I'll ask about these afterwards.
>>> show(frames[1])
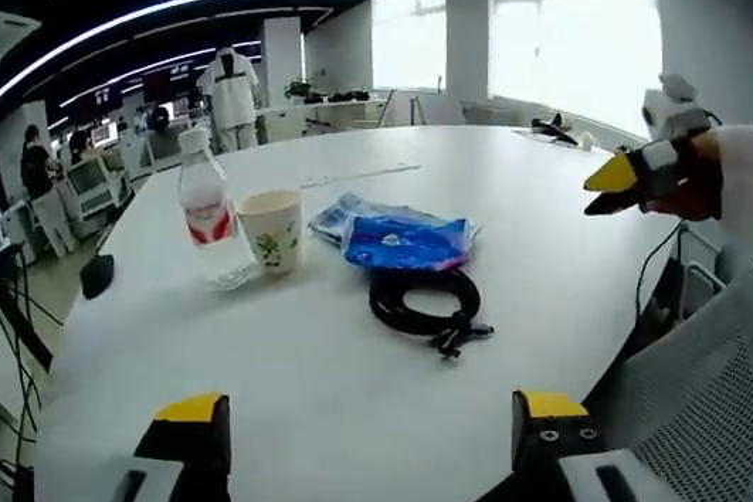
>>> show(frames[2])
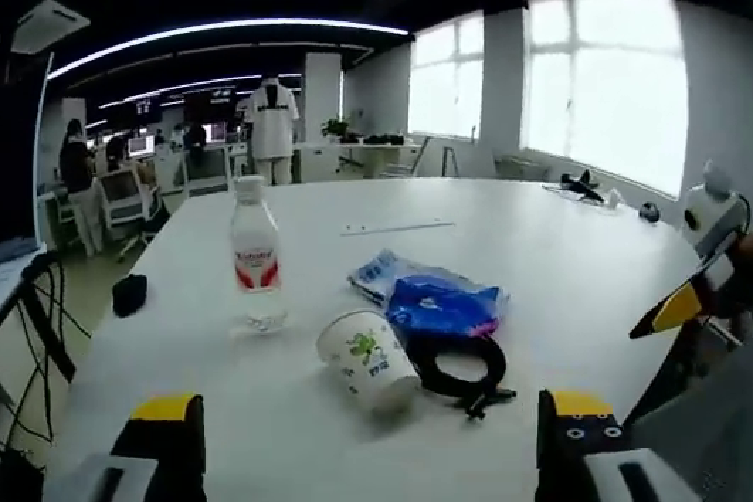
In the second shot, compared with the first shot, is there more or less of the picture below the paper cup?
less

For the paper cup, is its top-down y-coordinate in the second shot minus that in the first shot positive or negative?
positive

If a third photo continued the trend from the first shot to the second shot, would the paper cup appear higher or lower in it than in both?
lower

